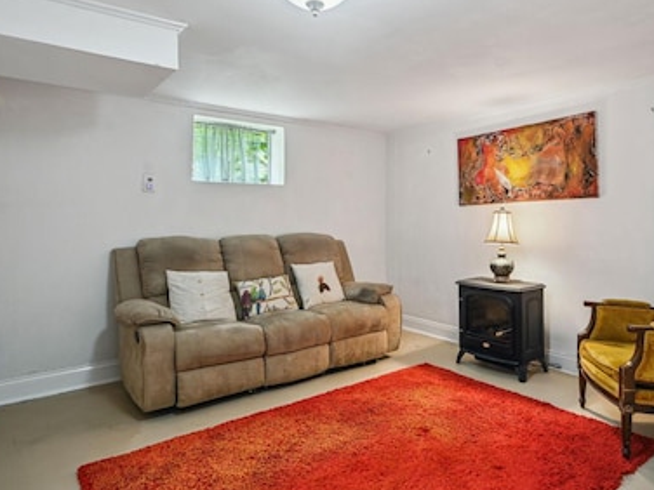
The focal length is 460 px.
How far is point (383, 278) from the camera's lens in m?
5.48

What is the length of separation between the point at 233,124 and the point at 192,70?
1.19 meters

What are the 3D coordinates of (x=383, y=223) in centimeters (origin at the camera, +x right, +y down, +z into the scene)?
(70, -27, 545)

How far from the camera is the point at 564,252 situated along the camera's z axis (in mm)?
3689

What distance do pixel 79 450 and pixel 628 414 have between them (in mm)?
2925

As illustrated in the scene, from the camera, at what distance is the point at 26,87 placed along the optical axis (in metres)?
3.41

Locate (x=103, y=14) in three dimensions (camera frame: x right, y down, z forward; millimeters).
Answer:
(-1095, -1151, 2327)

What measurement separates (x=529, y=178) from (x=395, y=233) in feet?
5.93

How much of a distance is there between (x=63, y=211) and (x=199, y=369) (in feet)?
5.27

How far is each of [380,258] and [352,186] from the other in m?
0.93

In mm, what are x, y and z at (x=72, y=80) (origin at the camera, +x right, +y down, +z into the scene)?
(-1482, -978, 2801)

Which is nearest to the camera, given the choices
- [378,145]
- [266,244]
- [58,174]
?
[58,174]

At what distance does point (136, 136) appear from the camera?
3875 mm

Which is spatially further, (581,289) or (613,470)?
(581,289)

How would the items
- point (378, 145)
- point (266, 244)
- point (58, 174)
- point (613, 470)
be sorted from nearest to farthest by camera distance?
point (613, 470), point (58, 174), point (266, 244), point (378, 145)

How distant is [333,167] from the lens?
5005 millimetres

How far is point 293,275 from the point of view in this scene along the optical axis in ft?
14.2

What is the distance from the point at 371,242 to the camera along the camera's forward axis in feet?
17.5

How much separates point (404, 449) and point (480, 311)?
175 cm

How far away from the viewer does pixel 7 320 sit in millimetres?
3430

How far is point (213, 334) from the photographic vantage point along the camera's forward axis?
10.5 feet

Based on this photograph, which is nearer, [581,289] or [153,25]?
[153,25]

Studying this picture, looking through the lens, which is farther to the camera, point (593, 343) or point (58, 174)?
point (58, 174)
